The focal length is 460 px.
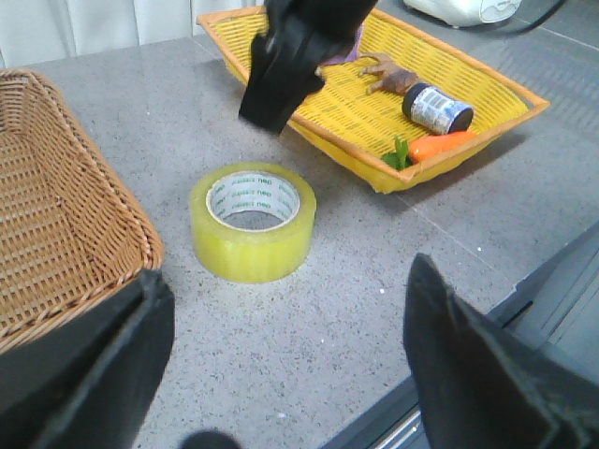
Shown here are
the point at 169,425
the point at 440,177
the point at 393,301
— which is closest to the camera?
the point at 169,425

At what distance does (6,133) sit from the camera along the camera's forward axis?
0.495 meters

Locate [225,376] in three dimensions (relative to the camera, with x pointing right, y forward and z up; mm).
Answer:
(-53, 328, -123)

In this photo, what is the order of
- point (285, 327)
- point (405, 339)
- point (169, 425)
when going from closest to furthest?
point (405, 339) → point (169, 425) → point (285, 327)

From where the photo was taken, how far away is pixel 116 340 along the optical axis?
0.082 metres

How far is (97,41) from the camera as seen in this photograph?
693 millimetres

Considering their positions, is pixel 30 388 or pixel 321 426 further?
pixel 321 426

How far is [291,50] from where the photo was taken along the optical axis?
27.0 cm

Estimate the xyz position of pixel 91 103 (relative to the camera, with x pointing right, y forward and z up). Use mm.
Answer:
(-266, 589, 128)

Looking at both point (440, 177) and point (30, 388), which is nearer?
point (30, 388)

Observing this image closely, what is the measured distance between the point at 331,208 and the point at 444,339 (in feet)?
1.261

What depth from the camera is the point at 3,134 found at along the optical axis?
19.45 inches

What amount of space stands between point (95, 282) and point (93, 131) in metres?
0.245

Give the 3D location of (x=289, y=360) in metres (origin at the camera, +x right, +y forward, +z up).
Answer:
(-0.008, 0.342, -0.116)

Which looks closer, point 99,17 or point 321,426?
point 321,426

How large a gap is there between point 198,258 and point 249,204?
8.3 cm

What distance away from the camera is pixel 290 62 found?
0.906ft

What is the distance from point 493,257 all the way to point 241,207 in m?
0.250

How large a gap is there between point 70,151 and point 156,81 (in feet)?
0.859

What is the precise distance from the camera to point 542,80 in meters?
0.762

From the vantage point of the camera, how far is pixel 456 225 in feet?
1.547

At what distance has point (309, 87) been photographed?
306 millimetres

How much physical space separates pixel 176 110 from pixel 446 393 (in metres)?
0.561
